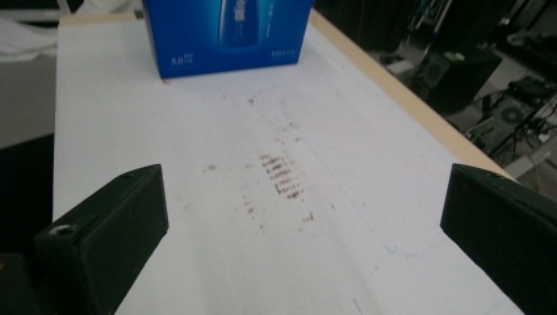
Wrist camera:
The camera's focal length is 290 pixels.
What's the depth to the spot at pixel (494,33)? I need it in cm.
Maybe 242.7 centimetres.

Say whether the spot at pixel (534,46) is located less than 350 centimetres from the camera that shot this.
Yep.

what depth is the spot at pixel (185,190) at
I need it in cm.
Approximately 31.8 centimetres.

